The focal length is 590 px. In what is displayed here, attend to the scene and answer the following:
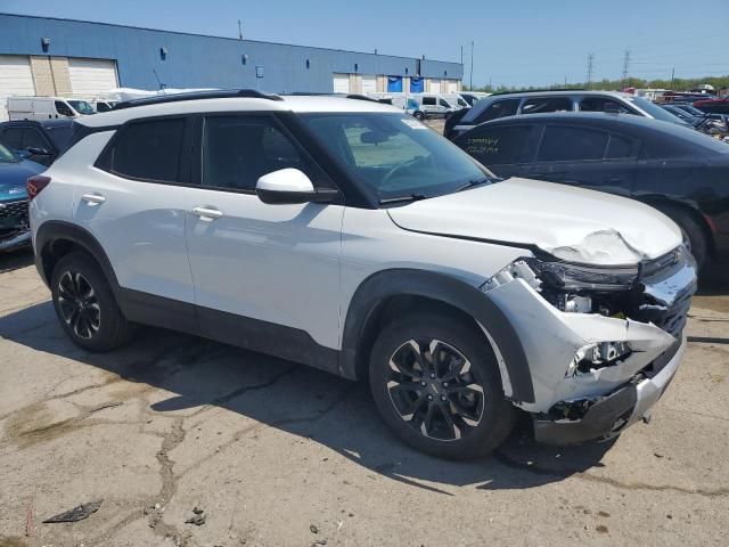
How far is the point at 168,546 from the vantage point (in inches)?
102

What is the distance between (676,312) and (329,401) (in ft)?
6.79

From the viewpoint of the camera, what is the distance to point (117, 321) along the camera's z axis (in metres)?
4.50

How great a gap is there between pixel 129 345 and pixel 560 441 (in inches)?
137

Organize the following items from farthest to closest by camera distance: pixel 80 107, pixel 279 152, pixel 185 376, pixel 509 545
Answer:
pixel 80 107 → pixel 185 376 → pixel 279 152 → pixel 509 545

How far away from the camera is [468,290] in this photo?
2.73m

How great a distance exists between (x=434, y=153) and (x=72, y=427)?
2868 millimetres

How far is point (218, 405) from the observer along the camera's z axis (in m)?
3.82

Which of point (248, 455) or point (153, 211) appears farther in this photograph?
point (153, 211)

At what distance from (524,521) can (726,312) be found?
11.1 feet

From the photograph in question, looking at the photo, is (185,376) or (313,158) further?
(185,376)

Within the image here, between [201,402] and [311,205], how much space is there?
5.10 ft

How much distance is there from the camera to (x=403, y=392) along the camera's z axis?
315 cm

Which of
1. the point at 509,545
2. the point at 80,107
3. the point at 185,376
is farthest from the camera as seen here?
the point at 80,107

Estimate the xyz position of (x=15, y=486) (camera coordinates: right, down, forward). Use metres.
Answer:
(-1.80, 1.10, 3.07)

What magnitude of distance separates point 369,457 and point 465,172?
1890 millimetres

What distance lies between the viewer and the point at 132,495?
295cm

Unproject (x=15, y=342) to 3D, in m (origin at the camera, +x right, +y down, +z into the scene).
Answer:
(-2.98, 0.59, 5.07)

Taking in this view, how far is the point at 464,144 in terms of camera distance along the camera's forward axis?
23.0ft

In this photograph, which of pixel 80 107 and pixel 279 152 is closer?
pixel 279 152

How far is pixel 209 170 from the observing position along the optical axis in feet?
12.4

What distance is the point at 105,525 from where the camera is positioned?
9.00ft

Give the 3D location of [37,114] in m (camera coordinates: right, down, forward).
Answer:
(-15.39, -7.47, 27.95)
